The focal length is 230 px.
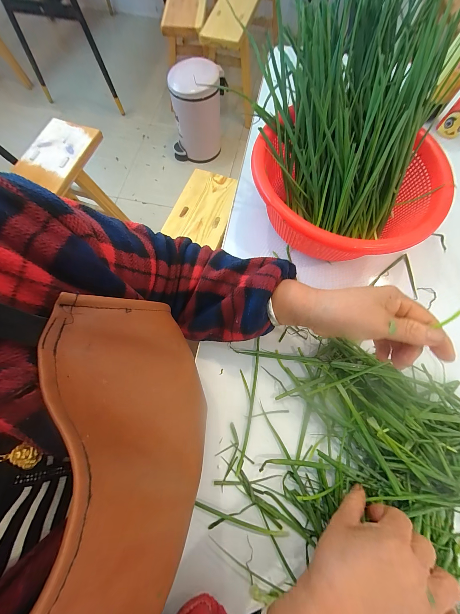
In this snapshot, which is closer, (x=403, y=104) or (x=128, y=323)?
(x=128, y=323)

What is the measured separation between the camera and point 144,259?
0.283 metres

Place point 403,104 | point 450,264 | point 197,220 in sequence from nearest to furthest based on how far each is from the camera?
point 403,104 → point 450,264 → point 197,220

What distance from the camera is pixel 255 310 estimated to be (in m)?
0.272

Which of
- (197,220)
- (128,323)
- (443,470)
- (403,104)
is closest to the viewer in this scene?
(128,323)

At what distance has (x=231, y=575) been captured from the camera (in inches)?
10.94

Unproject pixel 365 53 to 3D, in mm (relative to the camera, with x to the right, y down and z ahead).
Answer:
(193, -360, 332)

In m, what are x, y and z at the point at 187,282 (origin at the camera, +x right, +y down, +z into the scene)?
(-0.057, -0.033, 0.314)

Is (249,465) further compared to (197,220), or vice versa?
(197,220)

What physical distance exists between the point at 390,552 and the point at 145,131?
1950mm

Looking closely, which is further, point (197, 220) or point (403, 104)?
point (197, 220)

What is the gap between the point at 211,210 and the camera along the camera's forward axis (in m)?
0.767

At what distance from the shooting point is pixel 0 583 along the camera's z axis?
0.407ft

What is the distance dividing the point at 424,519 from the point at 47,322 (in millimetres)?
440

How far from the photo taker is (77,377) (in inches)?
6.77

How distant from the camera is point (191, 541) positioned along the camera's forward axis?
0.945 ft

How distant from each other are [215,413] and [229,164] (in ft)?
4.824

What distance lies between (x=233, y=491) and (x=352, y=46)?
0.628 meters

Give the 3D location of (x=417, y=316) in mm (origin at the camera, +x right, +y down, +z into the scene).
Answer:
(187, 10, 234)

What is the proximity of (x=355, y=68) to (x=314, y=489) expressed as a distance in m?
0.582

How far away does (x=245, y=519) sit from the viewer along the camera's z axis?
0.951ft

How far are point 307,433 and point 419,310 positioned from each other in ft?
0.691

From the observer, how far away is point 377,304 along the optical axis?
0.231m
